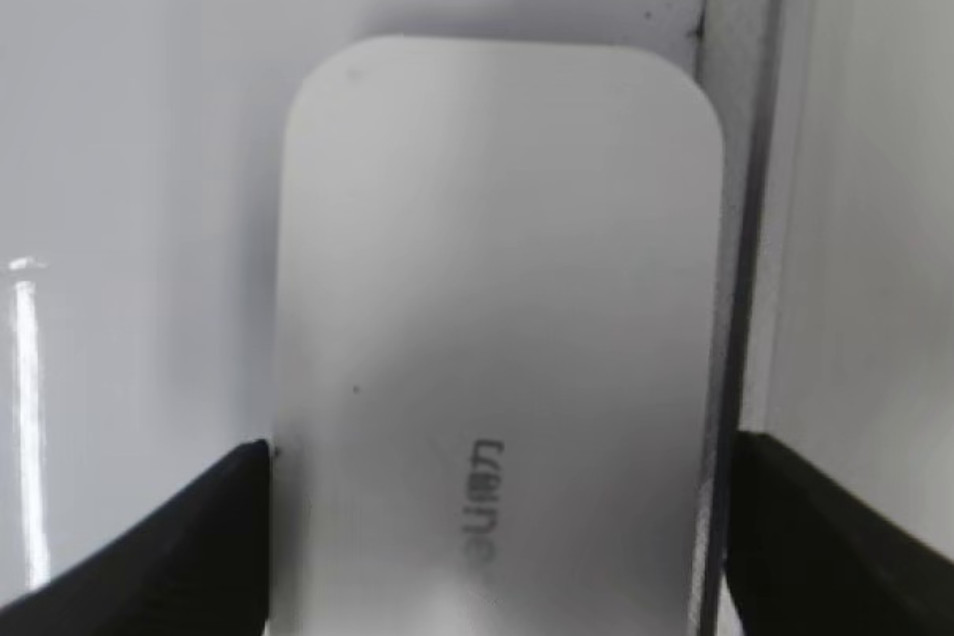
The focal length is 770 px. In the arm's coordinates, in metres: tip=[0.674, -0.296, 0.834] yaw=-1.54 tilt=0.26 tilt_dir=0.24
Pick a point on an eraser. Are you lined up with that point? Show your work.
Eraser: pixel (497, 374)
Going straight down, the gripper lands at: (500, 490)
Error right in the picture ≈ 0.000 m
Error up in the picture ≈ 0.021 m
Picture right, in the arm's axes = (cos(yaw), sin(yaw)) = (cos(-1.54), sin(-1.54)) = (0.031, -1.000)
Picture up, in the arm's axes = (-sin(yaw), cos(yaw)) = (1.000, 0.031)
Move = error right * picture right + error up * picture up = 0.000 * (0.031, -1.000) + 0.021 * (1.000, 0.031) = (0.021, 0.001) m
Goal = tip + move = (0.674, -0.296) + (0.021, 0.001) = (0.695, -0.295) m
Length of the move = sqrt(0.021^2 + 0.001^2) = 0.021 m
Lined up (within 0.02 m)? 0.021 >= 0.02, so no
